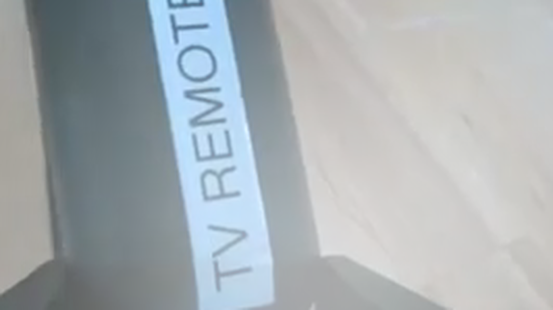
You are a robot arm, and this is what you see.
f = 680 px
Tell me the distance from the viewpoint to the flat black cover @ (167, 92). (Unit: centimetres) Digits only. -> 9.9
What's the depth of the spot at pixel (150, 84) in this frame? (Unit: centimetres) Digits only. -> 9.8
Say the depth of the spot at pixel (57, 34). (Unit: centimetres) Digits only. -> 10.1
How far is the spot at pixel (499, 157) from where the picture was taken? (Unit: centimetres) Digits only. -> 16.4
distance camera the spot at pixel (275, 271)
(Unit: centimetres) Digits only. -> 10.2
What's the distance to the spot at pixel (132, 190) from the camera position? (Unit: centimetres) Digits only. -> 9.6
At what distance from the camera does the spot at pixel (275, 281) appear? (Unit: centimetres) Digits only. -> 10.2
